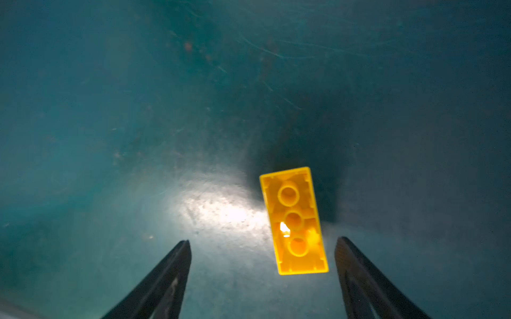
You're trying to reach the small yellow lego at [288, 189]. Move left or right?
right

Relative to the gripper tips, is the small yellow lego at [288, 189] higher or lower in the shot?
higher

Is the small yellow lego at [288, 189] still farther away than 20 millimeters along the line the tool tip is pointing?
yes

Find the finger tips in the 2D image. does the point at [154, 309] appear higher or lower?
lower

